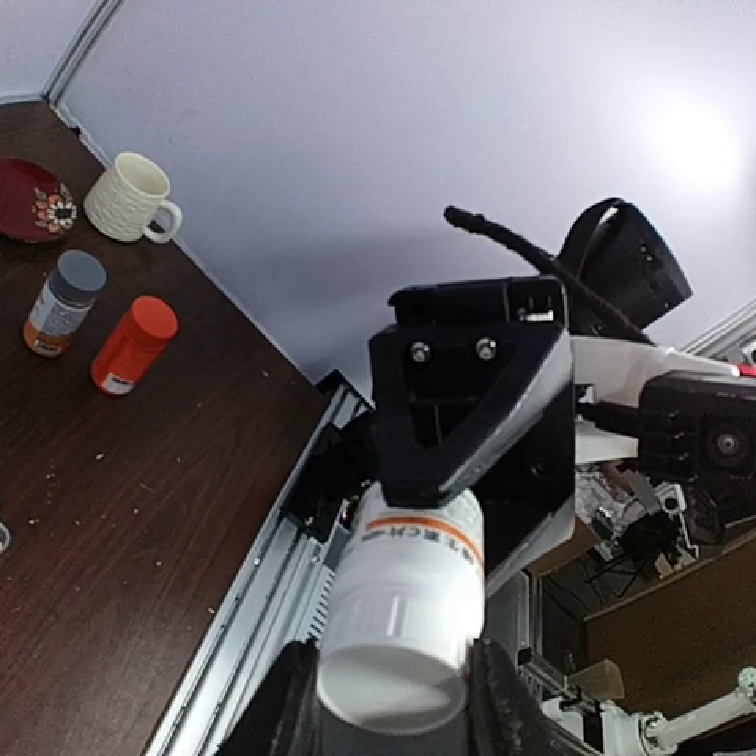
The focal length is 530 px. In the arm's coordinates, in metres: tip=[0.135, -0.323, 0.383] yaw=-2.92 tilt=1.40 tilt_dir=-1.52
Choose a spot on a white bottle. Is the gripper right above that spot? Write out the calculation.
White bottle: at (405, 621)
Spot straight below the gripper: (392, 668)
Error right in the picture ≈ -0.011 m, after correcting for the viewing angle (in raw pixels, the point is right of the landing spot)
Error up in the picture ≈ 0.001 m
Picture right, in the arm's axes = (cos(yaw), sin(yaw)) = (cos(-2.92), sin(-2.92)) = (-0.976, -0.220)
Picture up, in the arm's axes = (-sin(yaw), cos(yaw)) = (0.220, -0.976)
Move = error right · picture right + error up · picture up = -0.011 · (-0.976, -0.220) + 0.001 · (0.220, -0.976) = (0.011, 0.001) m
Target = tip + move = (0.135, -0.323) + (0.011, 0.001) = (0.146, -0.322) m
Length of the move = √(0.011² + 0.001²) = 0.011 m
Lined up (within 0.02 m)? 0.011 < 0.02, so yes
